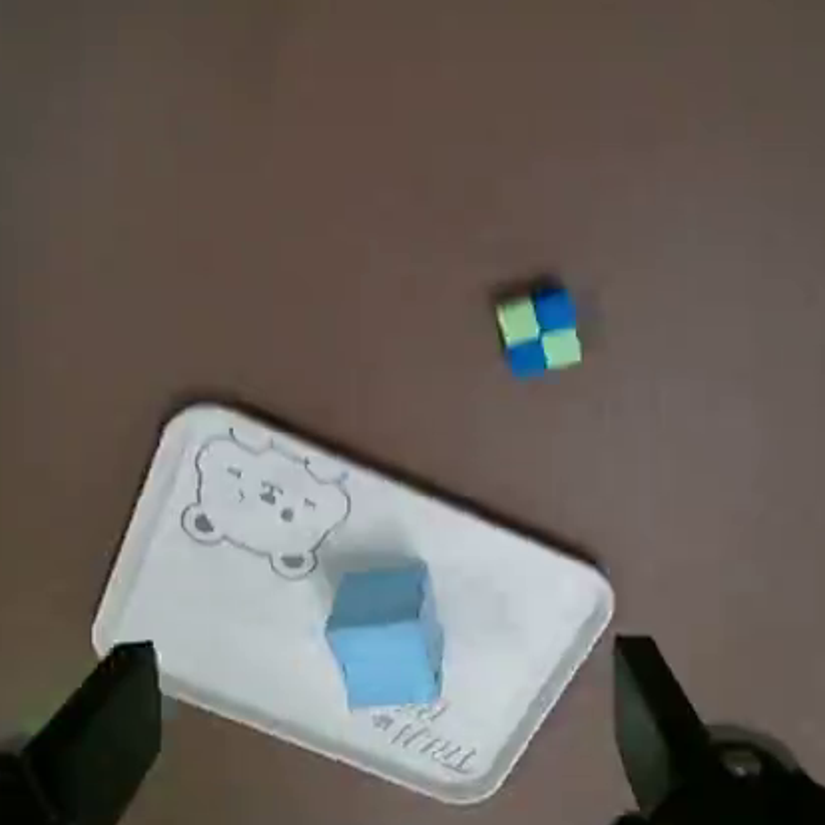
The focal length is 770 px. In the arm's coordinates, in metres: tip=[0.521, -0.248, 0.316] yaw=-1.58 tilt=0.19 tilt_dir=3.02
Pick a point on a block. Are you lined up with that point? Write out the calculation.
Block: at (385, 638)
Going straight down, the gripper lands at: (433, 305)
Error right in the picture: about -0.029 m
Error up in the picture: about -0.190 m
Picture right, in the arm's axes = (cos(yaw), sin(yaw)) = (cos(-1.58), sin(-1.58)) = (-0.009, -1.000)
Picture up, in the arm's axes = (-sin(yaw), cos(yaw)) = (1.000, -0.009)
Move = error right * picture right + error up * picture up = -0.029 * (-0.009, -1.000) + (-0.190) * (1.000, -0.009) = (-0.190, 0.031) m
Target = tip + move = (0.521, -0.248) + (-0.190, 0.031) = (0.331, -0.217) m
Length of the move = sqrt((-0.190)^2 + 0.031^2) = 0.193 m
Lined up (within 0.02 m)? 0.193 >= 0.02, so no
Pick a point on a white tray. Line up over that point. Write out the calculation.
White tray: at (222, 576)
Going straight down, the gripper lands at: (433, 305)
Error right in the picture: about -0.142 m
Error up in the picture: about -0.183 m
Picture right, in the arm's axes = (cos(yaw), sin(yaw)) = (cos(-1.58), sin(-1.58)) = (-0.009, -1.000)
Picture up, in the arm's axes = (-sin(yaw), cos(yaw)) = (1.000, -0.009)
Move = error right * picture right + error up * picture up = -0.142 * (-0.009, -1.000) + (-0.183) * (1.000, -0.009) = (-0.182, 0.144) m
Target = tip + move = (0.521, -0.248) + (-0.182, 0.144) = (0.339, -0.104) m
Length of the move = sqrt((-0.182)^2 + 0.144^2) = 0.232 m
Lined up already (within 0.02 m)? 0.232 >= 0.02, so no
